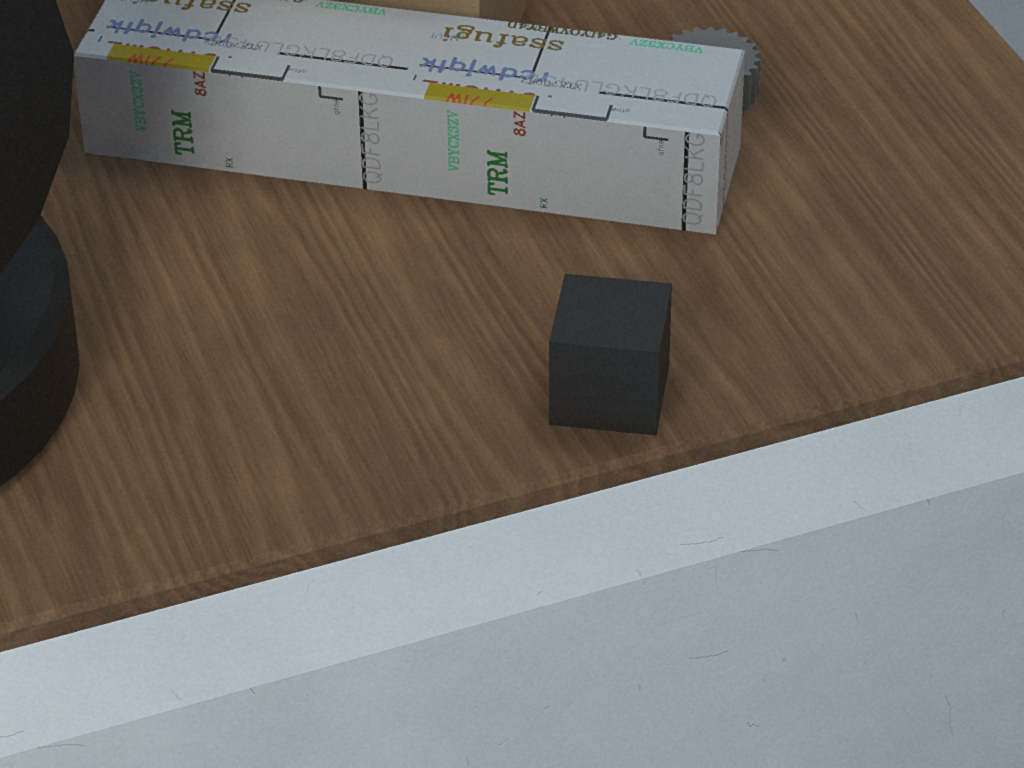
depth at the box at [418, 105] = 88 centimetres
less depth (the spot at pixel [650, 54] vs the spot at pixel [127, 756]) = The spot at pixel [127, 756]
sensor-to-block at [609, 354] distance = 80 centimetres
the block at [609, 354] / the box at [418, 105] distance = 12 centimetres
the spot at pixel [405, 195] distance from lens = 90 centimetres
